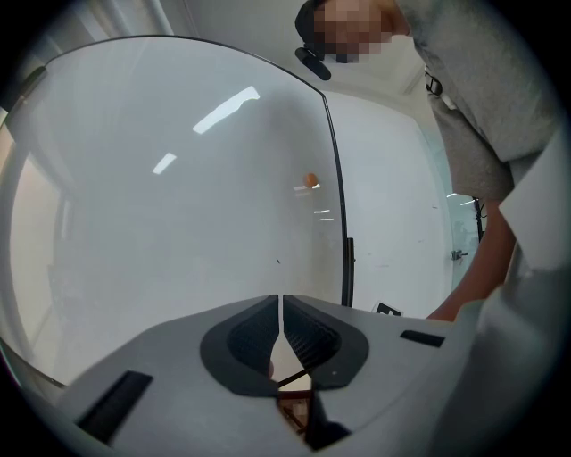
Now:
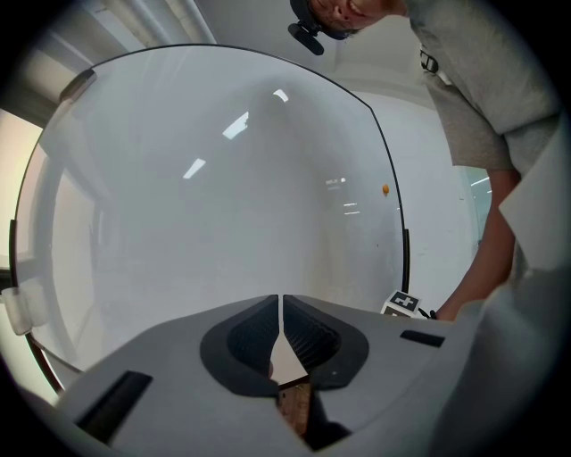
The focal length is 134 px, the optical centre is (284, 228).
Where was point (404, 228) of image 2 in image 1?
[347, 237]
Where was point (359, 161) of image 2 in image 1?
[264, 139]
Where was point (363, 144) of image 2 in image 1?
[284, 121]
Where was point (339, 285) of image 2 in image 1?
[185, 314]
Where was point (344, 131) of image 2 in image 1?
[250, 104]
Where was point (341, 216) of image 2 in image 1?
[190, 214]
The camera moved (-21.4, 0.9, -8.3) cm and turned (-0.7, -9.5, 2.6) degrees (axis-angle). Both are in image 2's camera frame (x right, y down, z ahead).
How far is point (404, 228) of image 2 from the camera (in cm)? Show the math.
Match in image 1: (347, 237)
Lens distortion: too large to triangulate
Estimated depth ≈ 40.1 cm
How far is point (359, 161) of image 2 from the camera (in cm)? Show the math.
Match in image 1: (264, 139)
Lens distortion: too large to triangulate
Estimated depth ≈ 31.5 cm
